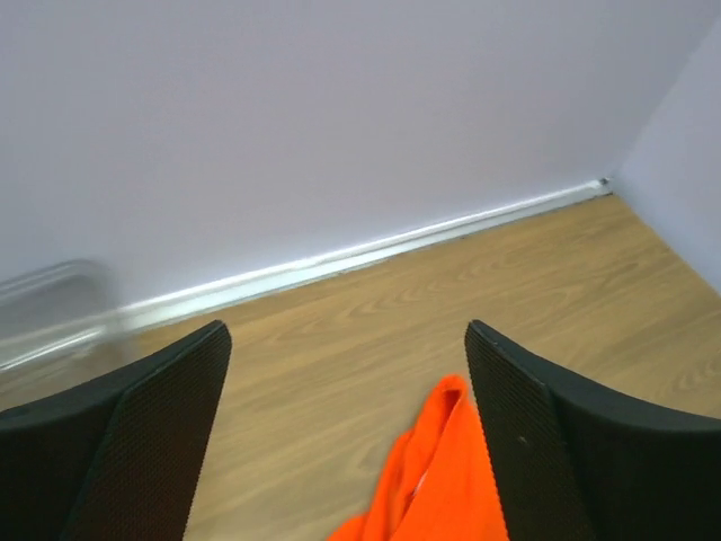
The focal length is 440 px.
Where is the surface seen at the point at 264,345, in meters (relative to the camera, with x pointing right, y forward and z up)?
(-0.117, 0.517, -0.080)

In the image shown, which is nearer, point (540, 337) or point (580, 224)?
point (540, 337)

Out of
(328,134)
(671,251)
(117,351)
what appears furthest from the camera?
(671,251)

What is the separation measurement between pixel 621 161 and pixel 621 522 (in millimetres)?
817

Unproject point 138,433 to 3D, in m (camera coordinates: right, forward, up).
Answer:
(-0.047, 0.090, -0.032)

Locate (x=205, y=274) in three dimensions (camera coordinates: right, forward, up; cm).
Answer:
(-20.0, 55.7, 0.3)

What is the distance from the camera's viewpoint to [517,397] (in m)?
0.10

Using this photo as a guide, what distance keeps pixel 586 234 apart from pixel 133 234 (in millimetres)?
610

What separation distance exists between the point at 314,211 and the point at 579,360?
37.1cm

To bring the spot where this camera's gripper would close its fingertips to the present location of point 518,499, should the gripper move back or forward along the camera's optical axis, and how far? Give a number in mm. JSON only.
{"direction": "back", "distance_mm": 49}

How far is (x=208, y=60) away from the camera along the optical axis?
36.1cm

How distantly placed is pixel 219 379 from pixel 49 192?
36.7cm

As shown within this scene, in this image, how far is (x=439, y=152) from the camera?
1.819ft

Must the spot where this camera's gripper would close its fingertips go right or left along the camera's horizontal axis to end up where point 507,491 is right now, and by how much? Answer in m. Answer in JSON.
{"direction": "right", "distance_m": 0.042}

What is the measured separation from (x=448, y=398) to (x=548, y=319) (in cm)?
18.5

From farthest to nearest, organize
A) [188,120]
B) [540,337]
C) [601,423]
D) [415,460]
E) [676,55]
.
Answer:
[676,55] → [540,337] → [415,460] → [188,120] → [601,423]

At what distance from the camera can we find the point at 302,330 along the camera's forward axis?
53.2 centimetres

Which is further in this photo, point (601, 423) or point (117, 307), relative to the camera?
point (117, 307)

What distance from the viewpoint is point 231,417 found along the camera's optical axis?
46.5 cm

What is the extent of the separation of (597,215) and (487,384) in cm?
65.9

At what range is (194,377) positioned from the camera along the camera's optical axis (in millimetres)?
119

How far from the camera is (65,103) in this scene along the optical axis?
0.34m

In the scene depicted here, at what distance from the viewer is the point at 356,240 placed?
2.034ft

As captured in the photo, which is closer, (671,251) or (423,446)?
(423,446)

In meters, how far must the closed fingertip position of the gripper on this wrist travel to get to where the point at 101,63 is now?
0.32

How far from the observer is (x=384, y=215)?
606mm

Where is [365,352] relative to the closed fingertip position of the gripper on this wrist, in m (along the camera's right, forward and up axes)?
(0.008, 0.370, -0.072)
